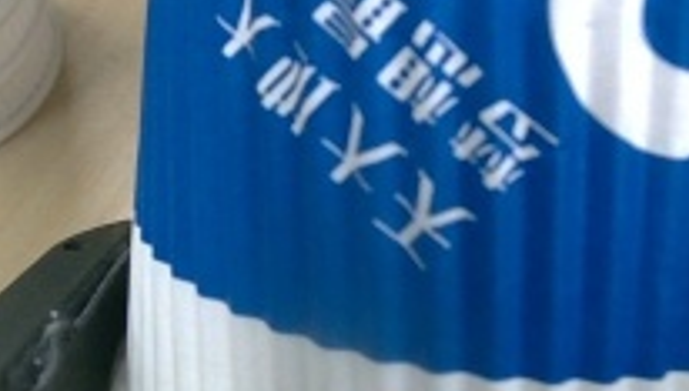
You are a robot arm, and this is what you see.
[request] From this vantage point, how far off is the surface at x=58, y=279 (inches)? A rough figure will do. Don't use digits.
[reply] Three inches.
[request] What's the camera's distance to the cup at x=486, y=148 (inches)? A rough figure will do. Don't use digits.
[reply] Two inches.
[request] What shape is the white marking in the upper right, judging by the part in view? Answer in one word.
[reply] Ring
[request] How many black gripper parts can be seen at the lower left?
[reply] Just one
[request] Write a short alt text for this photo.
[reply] A close-up of a ridged blue and white object with white Chinese characters printed on it.
